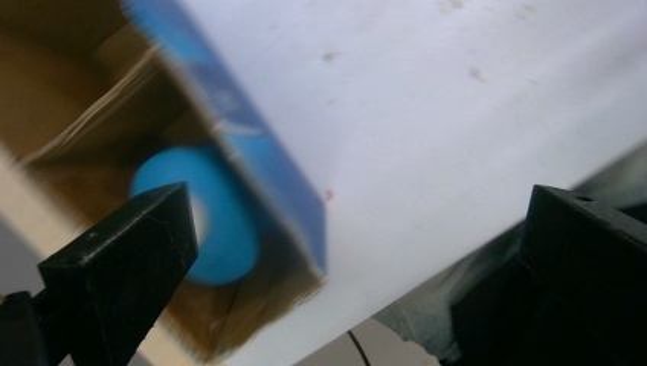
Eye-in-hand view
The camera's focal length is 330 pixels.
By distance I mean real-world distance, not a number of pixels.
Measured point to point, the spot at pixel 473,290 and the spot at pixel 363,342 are 717 mm apart.
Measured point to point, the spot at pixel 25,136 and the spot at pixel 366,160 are 261 mm apart.
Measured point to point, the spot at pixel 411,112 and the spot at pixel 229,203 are 220 mm apart.
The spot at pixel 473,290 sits 464 mm from the camera.
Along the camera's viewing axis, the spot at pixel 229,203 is 176 mm out.
